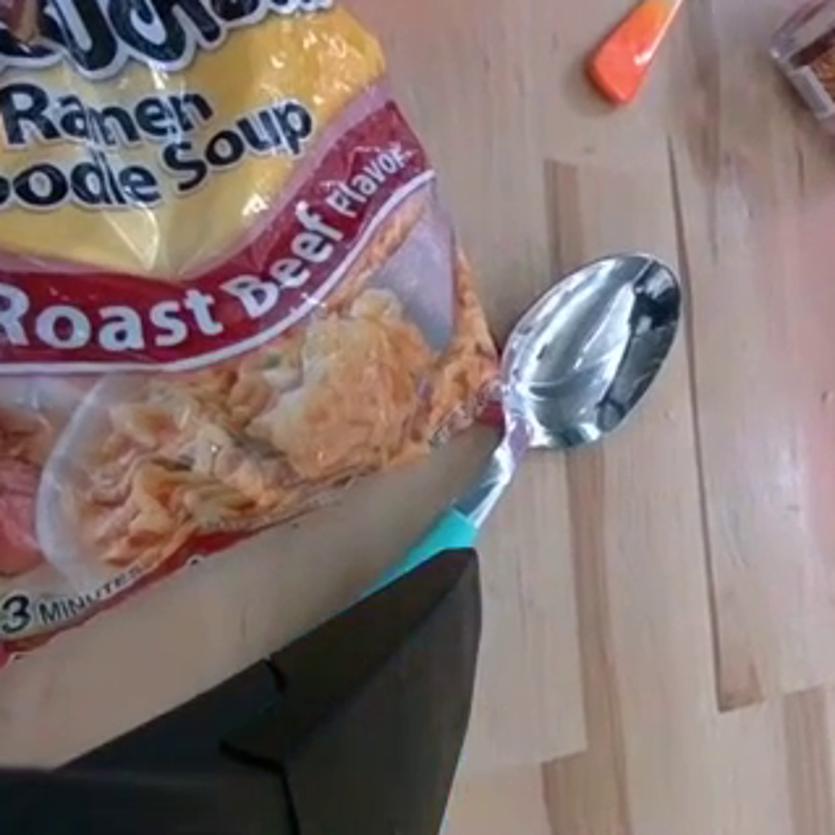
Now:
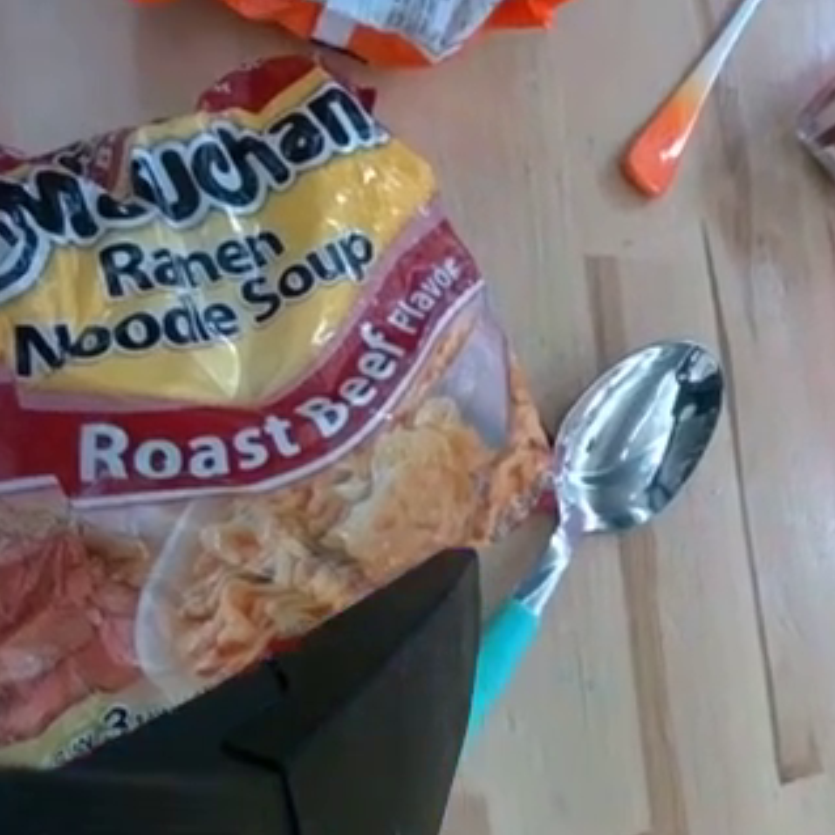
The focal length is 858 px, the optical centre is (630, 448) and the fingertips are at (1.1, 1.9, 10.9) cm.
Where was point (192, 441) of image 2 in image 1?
[102, 310]
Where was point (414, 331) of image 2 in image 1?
[354, 215]
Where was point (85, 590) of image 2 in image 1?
out of view
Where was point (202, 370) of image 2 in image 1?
[116, 235]
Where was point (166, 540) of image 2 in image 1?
[71, 416]
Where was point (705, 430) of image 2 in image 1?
[661, 345]
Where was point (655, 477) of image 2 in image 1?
[607, 392]
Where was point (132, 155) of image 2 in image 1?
out of view
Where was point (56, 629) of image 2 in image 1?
out of view
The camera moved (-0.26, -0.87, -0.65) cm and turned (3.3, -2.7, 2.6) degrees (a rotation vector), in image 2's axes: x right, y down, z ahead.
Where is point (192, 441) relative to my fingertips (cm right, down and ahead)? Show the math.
In image 1: (102, 310)
Lens distortion: small
Without the rotation = (102, 310) rotated by (-3.3, 2.7, -2.6) degrees = (155, 386)
Parallax in y = 386 − 441 = -55 px
Pixels from centre = 386 − 448 = -62 px
Depth = (focal length × move down − pixels from centre × move ahead) ÷ parallax = (858 × (-0.87) − (-62) × (-0.65)) ÷ (-55) = (-746.46 − 40.3) ÷ (-55) = -786.76 ÷ (-55) = 14.3 cm
Right of the camera = (x − centre x) × depth ÷ focal length = (192 − 630) × 14.3 ÷ 858 = -7.3 cm
Down from the camera = (y − centre y) × depth ÷ focal length = (441 − 448) × 14.3 ÷ 858 = -0.1 cm
From the fingertips = (right, down, depth) − fingertips = (-7.3, -0.1, 14.3) − (1.1, 1.9, 10.9) = (-8.4, -2.0, 3.4) cm
Between the fingers? no
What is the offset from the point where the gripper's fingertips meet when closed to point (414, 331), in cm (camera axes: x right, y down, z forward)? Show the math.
In image 1: (354, 215)
Lens distortion: small
Without the rotation = (354, 215) rotated by (-3.3, 2.7, -2.6) degrees = (392, 282)
Parallax in y = 282 − 331 = -49 px
Pixels from centre = 282 − 448 = -166 px
Depth = (focal length × move down − pixels from centre × move ahead) ÷ parallax = (858 × (-0.87) − (-166) × (-0.65)) ÷ (-49) = (-746.46 − 107.9) ÷ (-49) = -854.36 ÷ (-49) = 17.4 cm
Right of the camera = (x − centre x) × depth ÷ focal length = (414 − 630) × 17.4 ÷ 858 = -4.4 cm
Down from the camera = (y − centre y) × depth ÷ focal length = (331 − 448) × 17.4 ÷ 858 = -2.4 cm
From the fingertips = (right, down, depth) − fingertips = (-4.4, -2.4, 17.4) − (1.1, 1.9, 10.9) = (-5.5, -4.3, 6.5) cm
Between the fingers? no
